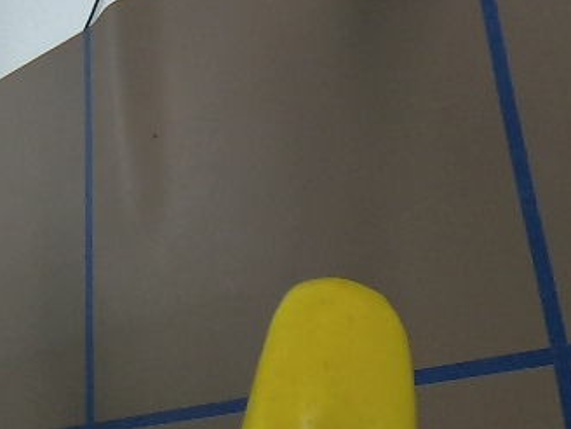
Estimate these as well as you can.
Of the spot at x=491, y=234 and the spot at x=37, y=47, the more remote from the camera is the spot at x=37, y=47.
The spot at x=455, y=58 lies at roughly 21.9 inches from the camera.
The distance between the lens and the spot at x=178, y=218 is 26.5 inches.
